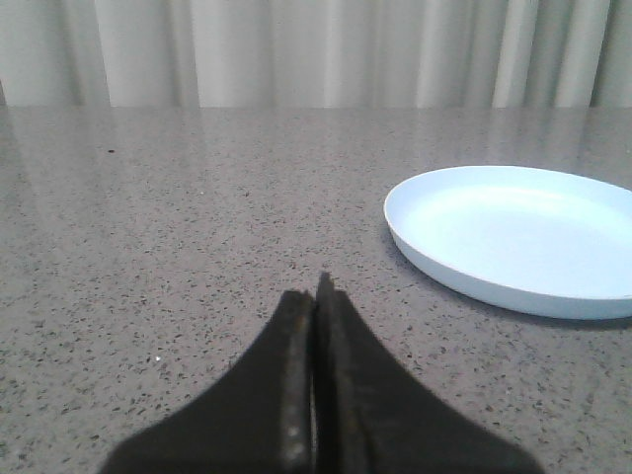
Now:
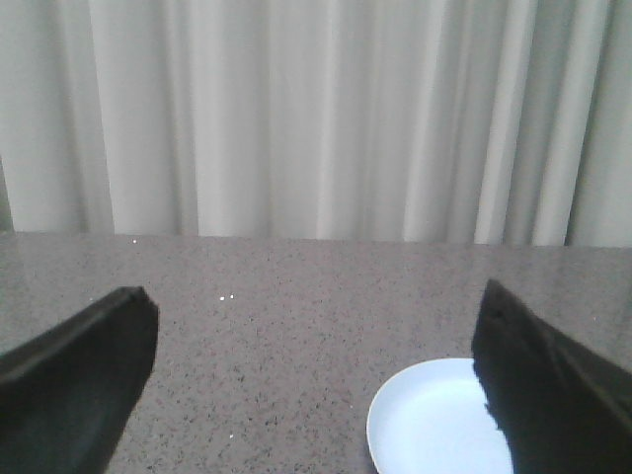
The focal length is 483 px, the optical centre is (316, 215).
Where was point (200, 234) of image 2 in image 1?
[201, 106]
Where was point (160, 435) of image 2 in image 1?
[158, 231]
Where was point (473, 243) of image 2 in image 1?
[491, 107]
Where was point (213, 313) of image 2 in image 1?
[215, 154]
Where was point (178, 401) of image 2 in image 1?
[178, 209]
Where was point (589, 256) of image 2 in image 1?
[617, 112]
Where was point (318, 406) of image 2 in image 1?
[330, 211]
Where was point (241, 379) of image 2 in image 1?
[246, 195]
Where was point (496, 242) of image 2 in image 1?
[516, 105]
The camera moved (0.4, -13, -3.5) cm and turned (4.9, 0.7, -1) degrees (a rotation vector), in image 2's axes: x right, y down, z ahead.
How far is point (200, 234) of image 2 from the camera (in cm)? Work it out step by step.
Match in image 1: (201, 106)
Lens distortion: small
With the camera's turn undone = (201, 106) rotated by (-4.9, -0.7, 1) degrees = (198, 146)
Disparity in y = 146 - 234 = -88 px
Pixels from centre = 146 - 215 = -69 px
Depth = (focal length * move down - pixels from centre * move ahead) / disparity = (483 * (-13) - (-69) * (-3.5)) / (-88) = (-6279 - 241.5) / (-88) = -6520.5 / (-88) = 74.1 cm
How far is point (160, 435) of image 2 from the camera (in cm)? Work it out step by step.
Match in image 1: (158, 231)
Lens distortion: small
With the camera's turn undone = (158, 231) rotated by (-4.9, -0.7, 1) degrees = (150, 270)
Disparity in y = 270 - 435 = -165 px
Pixels from centre = 270 - 215 = 55 px
Depth = (focal length * move down - pixels from centre * move ahead) / disparity = (483 * (-13) - 55 * (-3.5)) / (-165) = (-6279 - (-192.5)) / (-165) = -6086.5 / (-165) = 36.9 cm
